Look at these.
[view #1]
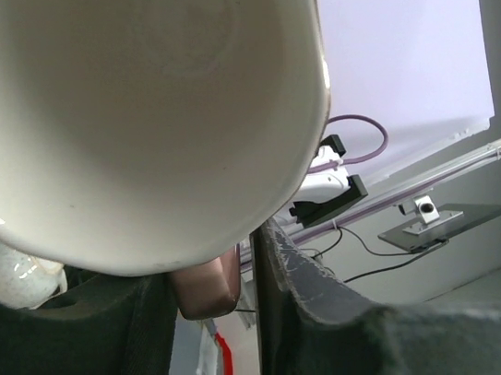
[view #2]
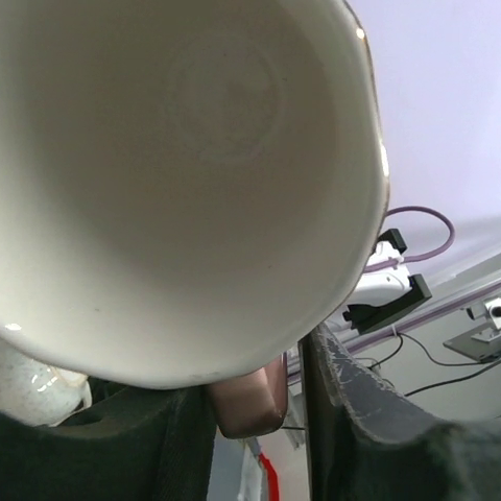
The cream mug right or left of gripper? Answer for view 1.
left
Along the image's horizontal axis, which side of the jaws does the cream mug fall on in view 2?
left
